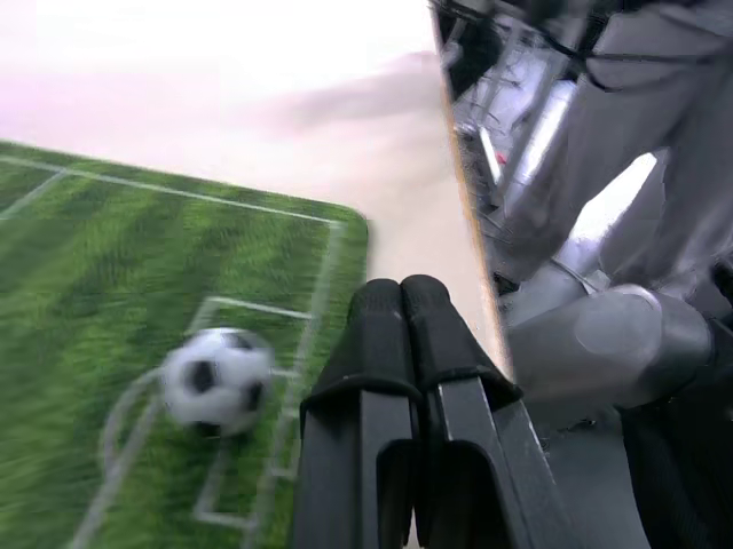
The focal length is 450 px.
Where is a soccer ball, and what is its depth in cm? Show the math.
Pixel: (214, 376)
Edges: (162, 382), (269, 382)
Size in pixels = 269 − 162 = 107 px
Real size ≈ 2.2 cm
Distance = focal length × real size / size in pixels = 450 × 2.2 / 107 = 9.3 cm
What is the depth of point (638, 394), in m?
0.329
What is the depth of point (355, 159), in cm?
20.8
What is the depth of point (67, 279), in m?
0.129
